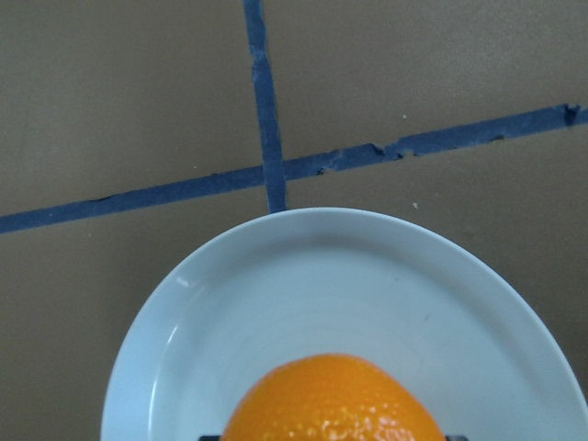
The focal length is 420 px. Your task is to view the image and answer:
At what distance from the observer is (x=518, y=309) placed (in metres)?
0.149

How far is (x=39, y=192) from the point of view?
0.233 meters

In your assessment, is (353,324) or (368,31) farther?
(368,31)

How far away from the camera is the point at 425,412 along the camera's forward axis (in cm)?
15.6

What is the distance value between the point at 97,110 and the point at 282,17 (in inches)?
4.36

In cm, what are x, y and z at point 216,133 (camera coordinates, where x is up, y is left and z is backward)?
(4.2, 3.9, -21.0)

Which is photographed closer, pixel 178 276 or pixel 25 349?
pixel 178 276

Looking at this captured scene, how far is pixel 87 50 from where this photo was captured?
0.239m

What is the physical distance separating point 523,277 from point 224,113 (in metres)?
0.152

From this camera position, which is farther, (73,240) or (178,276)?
(73,240)

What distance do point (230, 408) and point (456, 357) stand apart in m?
0.098

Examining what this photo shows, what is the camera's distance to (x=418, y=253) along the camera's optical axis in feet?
0.543

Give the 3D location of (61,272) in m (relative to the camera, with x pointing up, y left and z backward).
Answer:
(-0.028, 0.122, -0.222)

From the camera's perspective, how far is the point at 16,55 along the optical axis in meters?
0.251

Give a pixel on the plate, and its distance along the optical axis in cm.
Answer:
[277,304], 18.6 cm

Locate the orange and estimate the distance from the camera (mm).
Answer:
[331,400], 128 mm

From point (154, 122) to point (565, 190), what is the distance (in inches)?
7.53

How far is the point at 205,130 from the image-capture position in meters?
0.212

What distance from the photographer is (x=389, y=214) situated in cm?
18.4
